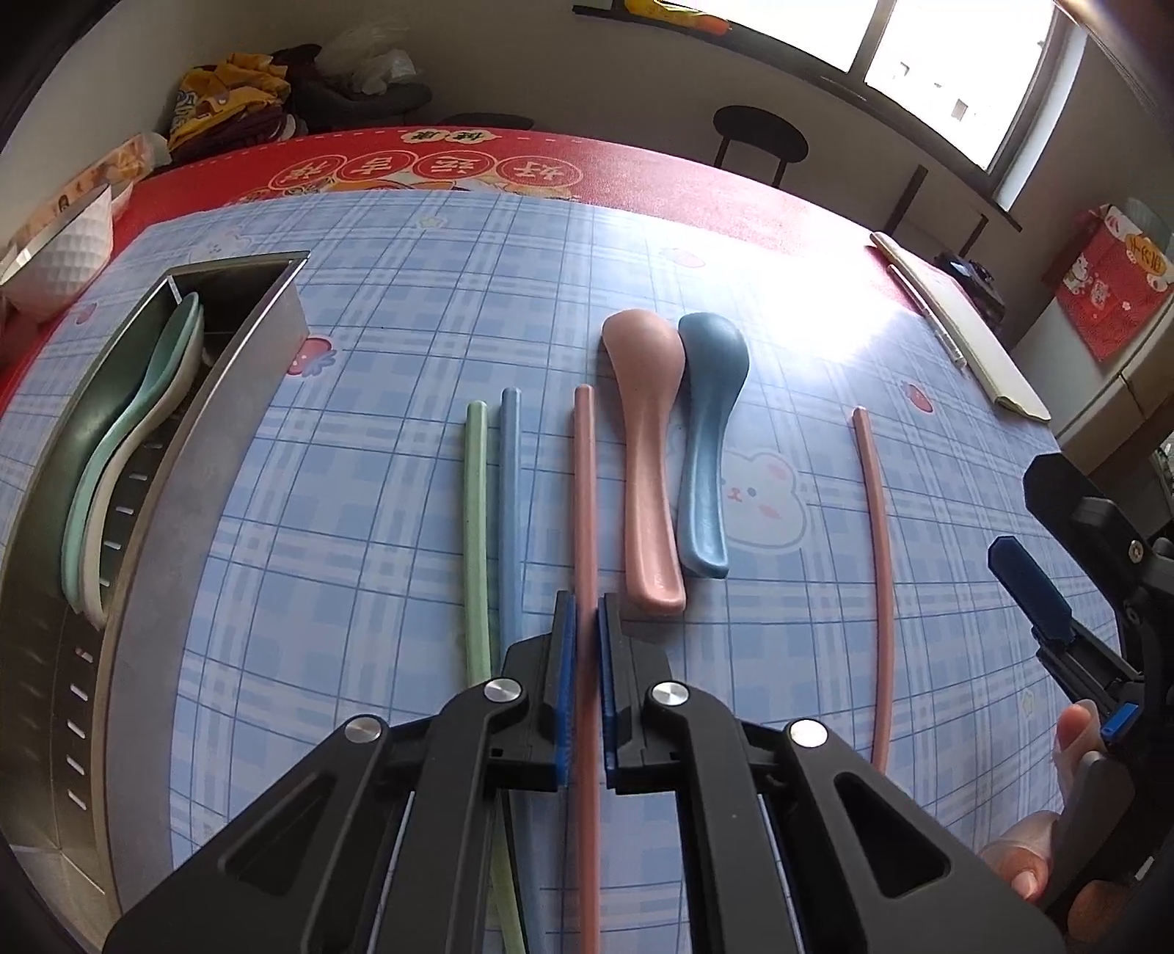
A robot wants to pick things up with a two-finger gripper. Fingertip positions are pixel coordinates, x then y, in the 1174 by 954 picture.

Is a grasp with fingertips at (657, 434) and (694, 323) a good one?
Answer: No

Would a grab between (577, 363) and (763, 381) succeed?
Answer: Yes

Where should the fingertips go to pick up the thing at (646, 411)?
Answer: [[572, 346], [759, 417]]

